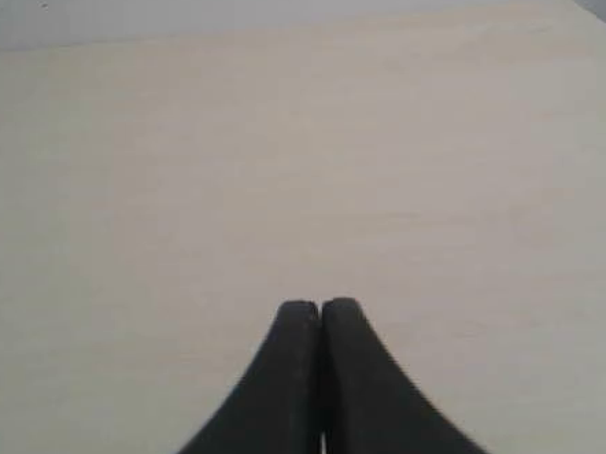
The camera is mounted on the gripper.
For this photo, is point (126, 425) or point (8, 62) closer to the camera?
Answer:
point (126, 425)
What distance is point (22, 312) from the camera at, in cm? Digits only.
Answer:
38.1
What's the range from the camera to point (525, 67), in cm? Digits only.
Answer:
58.6
